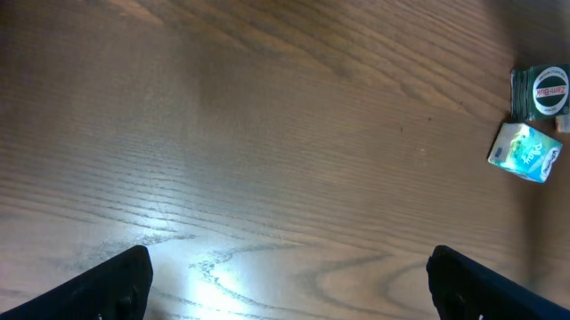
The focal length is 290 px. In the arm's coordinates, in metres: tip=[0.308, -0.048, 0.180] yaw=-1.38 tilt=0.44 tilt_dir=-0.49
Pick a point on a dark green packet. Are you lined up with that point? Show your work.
Dark green packet: pixel (539, 84)
Where the gripper would land: (228, 173)
Gap right in the image ≈ 0.360 m
Gap up in the image ≈ 0.097 m
Image right, in the arm's axes = (cos(yaw), sin(yaw)) = (cos(-1.38), sin(-1.38)) = (0.190, -0.982)
Image up, in the arm's axes = (-sin(yaw), cos(yaw)) = (0.982, 0.190)
Move = gap right · image right + gap up · image up = 0.360 · (0.190, -0.982) + 0.097 · (0.982, 0.190) = (0.164, -0.335) m
Target = tip + move = (0.308, -0.048) + (0.164, -0.335) = (0.472, -0.383) m
Distance to move = √(0.164² + (-0.335)²) = 0.373 m
Lined up (within 0.02 m)? 0.373 ≥ 0.02, so no
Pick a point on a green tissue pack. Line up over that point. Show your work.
Green tissue pack: pixel (525, 151)
Where the gripper would land: (228, 173)
Gap right in the image ≈ 0.352 m
Gap up in the image ≈ 0.017 m
Image right, in the arm's axes = (cos(yaw), sin(yaw)) = (cos(-1.38), sin(-1.38)) = (0.190, -0.982)
Image up, in the arm's axes = (-sin(yaw), cos(yaw)) = (0.982, 0.190)
Move = gap right · image right + gap up · image up = 0.352 · (0.190, -0.982) + 0.017 · (0.982, 0.190) = (0.084, -0.342) m
Target = tip + move = (0.308, -0.048) + (0.084, -0.342) = (0.392, -0.390) m
Distance to move = √(0.084² + (-0.342)²) = 0.352 m
Lined up already (within 0.02 m)? 0.352 ≥ 0.02, so no
